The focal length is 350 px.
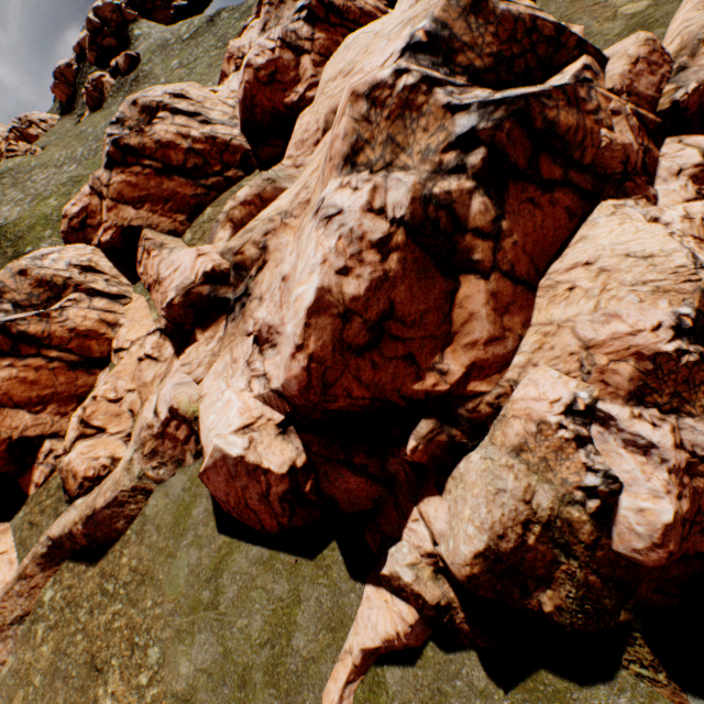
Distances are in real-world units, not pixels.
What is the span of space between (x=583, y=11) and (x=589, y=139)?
13.5 metres

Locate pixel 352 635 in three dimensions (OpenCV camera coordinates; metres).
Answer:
(0.01, 7.52, 9.34)

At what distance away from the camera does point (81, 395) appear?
21625 millimetres

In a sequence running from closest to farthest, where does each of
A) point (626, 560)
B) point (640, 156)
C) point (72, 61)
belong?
point (626, 560)
point (640, 156)
point (72, 61)

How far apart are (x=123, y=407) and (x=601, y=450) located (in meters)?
20.8

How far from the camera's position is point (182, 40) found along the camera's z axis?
52.5m

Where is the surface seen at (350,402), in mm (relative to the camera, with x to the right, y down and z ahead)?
(-46, 1390, 9773)

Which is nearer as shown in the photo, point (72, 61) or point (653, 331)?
point (653, 331)

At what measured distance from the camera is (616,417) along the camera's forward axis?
7.20 m

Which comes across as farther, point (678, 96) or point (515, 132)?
point (678, 96)

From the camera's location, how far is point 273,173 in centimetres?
2273

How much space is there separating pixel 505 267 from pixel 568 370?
9.79ft

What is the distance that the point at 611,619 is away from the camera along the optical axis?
23.3 feet

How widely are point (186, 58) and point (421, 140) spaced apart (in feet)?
191

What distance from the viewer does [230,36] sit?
151ft

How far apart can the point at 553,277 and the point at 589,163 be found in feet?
12.7

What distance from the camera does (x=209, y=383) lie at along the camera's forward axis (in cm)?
1569

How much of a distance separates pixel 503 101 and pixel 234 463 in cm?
1299

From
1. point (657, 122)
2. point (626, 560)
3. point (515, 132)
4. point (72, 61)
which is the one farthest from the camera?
point (72, 61)

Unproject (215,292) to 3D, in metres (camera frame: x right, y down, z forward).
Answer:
(-6.77, -2.96, 17.39)

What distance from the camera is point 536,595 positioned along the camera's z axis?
293 inches

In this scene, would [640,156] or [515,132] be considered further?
[640,156]

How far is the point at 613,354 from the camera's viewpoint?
24.0 feet
